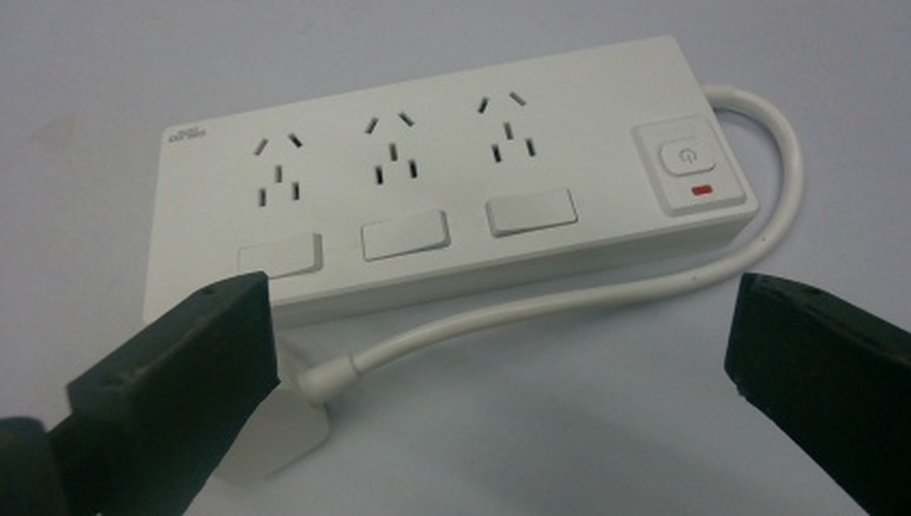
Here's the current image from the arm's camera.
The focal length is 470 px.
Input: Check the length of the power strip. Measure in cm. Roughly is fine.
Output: 21 centimetres
